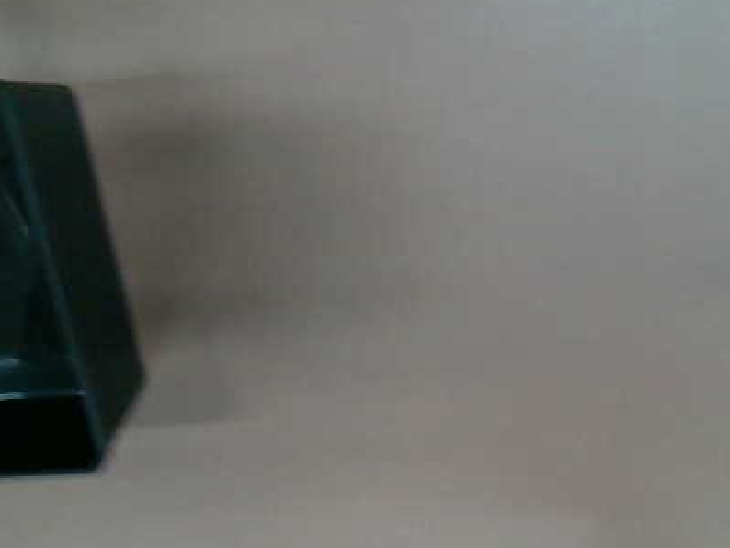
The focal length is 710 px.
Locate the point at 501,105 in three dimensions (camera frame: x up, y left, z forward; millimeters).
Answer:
(105, -85, 456)

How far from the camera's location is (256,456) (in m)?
0.552

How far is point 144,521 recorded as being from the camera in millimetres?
581

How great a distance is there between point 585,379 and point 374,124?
0.765 ft

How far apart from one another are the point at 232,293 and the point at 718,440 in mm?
369

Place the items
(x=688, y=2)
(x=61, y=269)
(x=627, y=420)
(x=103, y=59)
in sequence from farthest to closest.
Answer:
(x=627, y=420), (x=103, y=59), (x=688, y=2), (x=61, y=269)

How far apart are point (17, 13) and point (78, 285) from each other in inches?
7.35

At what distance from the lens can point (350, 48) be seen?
1.491 ft

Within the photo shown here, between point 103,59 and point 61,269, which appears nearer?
point 61,269

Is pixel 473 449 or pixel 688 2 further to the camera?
pixel 473 449

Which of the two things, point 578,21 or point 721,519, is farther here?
point 721,519

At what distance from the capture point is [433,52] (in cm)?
45.1

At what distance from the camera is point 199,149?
48.1cm

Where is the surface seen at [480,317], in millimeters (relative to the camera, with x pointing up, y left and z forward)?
(-31, -81, 501)

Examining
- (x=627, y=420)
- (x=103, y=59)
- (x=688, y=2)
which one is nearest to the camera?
(x=688, y=2)

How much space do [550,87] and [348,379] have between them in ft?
0.797

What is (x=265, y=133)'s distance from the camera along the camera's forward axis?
47.5cm

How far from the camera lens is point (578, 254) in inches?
18.91

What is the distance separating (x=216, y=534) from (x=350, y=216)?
296 millimetres

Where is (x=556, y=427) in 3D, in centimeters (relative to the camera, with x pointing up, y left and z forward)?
(-11.4, -14.1, 52.1)

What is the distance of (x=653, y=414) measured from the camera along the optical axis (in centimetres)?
51.0

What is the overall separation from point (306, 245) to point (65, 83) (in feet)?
0.624

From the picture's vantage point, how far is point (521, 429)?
524 millimetres
